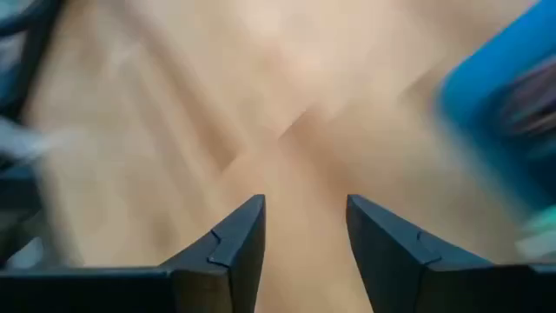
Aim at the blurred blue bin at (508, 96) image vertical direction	up
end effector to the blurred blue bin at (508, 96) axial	4.9 cm
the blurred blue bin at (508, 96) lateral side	right
